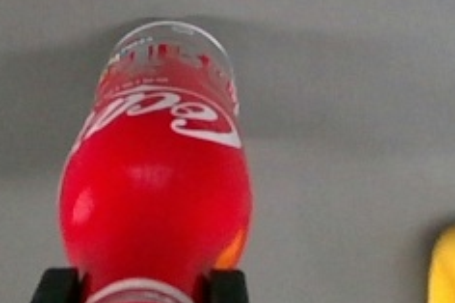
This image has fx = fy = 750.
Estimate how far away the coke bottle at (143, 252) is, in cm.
16.8
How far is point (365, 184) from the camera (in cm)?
33.3
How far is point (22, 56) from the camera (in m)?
0.312
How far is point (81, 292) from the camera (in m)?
0.145
